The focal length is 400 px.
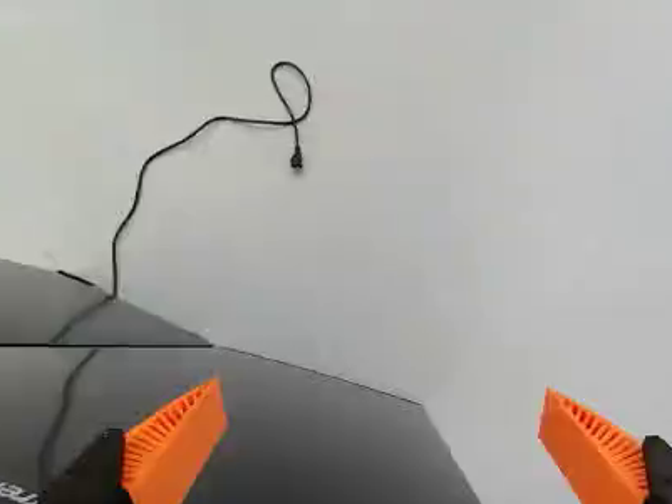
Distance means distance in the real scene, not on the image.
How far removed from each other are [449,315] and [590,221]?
1.339ft

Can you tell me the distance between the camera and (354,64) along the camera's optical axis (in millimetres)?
1080

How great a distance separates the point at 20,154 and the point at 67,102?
0.560ft

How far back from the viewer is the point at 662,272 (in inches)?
33.81

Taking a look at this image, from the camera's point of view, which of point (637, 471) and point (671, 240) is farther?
point (671, 240)

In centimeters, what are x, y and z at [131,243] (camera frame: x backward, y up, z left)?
(-102.8, 1.2, 47.4)

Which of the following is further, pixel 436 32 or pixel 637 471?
pixel 436 32

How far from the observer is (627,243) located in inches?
34.87

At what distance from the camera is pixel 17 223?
107.4 centimetres

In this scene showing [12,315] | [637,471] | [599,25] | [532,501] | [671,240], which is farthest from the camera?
[599,25]

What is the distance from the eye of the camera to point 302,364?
2.983 feet

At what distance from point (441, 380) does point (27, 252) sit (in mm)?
1022

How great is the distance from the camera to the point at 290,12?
1.136 meters

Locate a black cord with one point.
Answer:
(211, 121)

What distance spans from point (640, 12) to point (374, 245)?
3.024 feet

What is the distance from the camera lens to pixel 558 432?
0.149 m

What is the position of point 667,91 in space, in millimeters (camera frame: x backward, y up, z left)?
(-967, 405, -830)

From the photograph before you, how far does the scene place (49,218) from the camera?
1.068 metres
